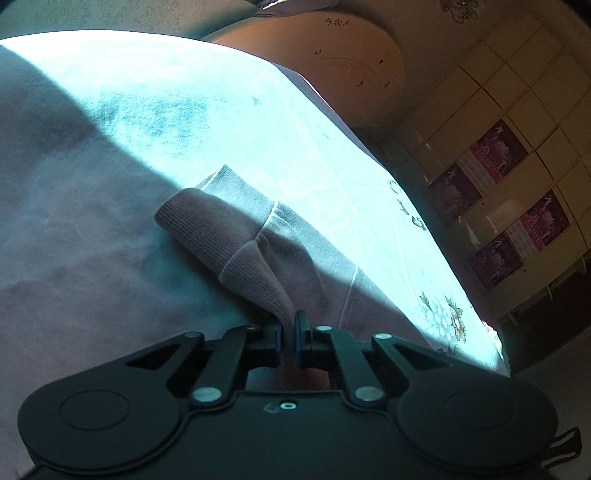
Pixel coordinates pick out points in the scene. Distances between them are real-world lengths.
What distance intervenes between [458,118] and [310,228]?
245.7 cm

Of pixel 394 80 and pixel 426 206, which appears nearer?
pixel 394 80

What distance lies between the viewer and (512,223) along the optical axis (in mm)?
1840

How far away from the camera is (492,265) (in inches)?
80.15

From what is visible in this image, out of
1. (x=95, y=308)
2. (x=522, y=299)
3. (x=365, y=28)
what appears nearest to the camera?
(x=95, y=308)

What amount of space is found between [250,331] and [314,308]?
0.303 ft

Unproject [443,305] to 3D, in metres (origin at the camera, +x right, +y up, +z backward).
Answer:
(0.229, -0.081, -0.354)

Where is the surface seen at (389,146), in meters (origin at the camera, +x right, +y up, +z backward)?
(0.930, 0.962, -2.293)

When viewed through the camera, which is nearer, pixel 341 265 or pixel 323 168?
pixel 341 265

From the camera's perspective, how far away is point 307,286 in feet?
0.64

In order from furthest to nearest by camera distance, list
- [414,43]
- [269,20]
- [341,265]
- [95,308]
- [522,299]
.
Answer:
[522,299]
[414,43]
[269,20]
[341,265]
[95,308]

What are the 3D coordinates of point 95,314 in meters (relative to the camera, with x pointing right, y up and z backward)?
(-0.087, -0.028, -0.099)

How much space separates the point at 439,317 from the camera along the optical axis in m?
0.32

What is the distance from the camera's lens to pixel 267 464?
41 millimetres

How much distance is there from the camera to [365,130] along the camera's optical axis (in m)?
1.79

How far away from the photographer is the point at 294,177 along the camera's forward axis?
0.26 metres

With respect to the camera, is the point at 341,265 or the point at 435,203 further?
the point at 435,203

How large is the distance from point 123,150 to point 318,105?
0.36m

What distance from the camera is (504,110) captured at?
1571mm

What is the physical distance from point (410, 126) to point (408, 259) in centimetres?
230.2

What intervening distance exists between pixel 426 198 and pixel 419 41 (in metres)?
1.44

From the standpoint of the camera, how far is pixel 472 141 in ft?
6.09

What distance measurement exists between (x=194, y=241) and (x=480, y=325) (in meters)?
0.54
